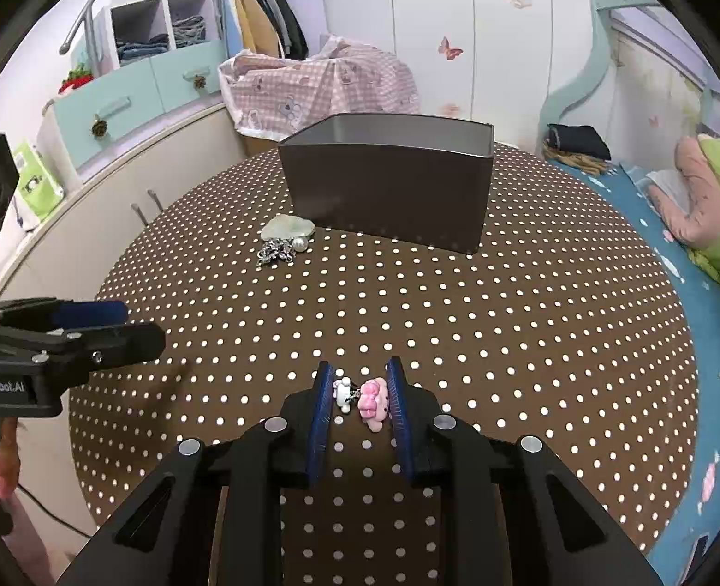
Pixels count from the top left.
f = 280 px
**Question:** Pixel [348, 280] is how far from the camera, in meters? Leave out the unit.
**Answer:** 0.174

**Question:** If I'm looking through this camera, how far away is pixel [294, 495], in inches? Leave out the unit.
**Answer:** 3.7

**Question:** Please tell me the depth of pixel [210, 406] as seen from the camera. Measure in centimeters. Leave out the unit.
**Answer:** 12.3

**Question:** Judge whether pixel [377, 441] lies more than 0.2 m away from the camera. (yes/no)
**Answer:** no

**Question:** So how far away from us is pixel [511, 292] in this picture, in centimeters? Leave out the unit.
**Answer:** 15.5

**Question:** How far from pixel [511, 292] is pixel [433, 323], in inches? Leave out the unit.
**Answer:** 2.2

